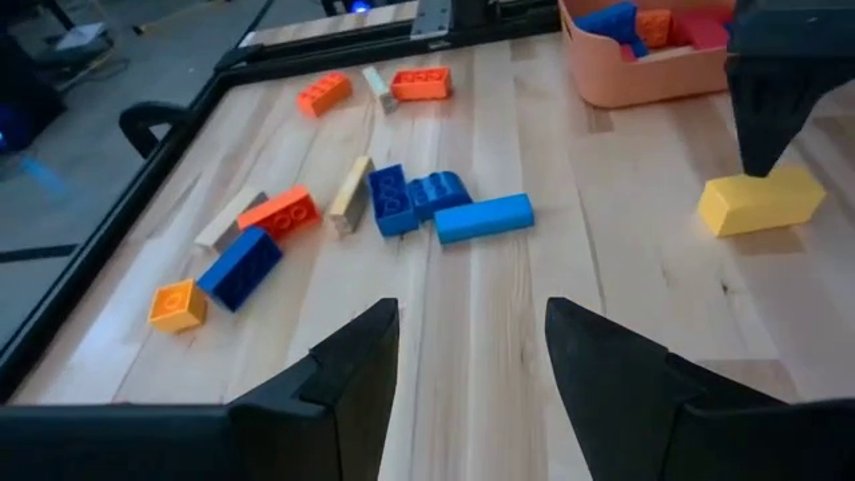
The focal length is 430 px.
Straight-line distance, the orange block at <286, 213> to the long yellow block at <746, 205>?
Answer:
14 in
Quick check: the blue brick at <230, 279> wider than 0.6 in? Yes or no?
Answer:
yes
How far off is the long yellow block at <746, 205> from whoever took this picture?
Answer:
11 in
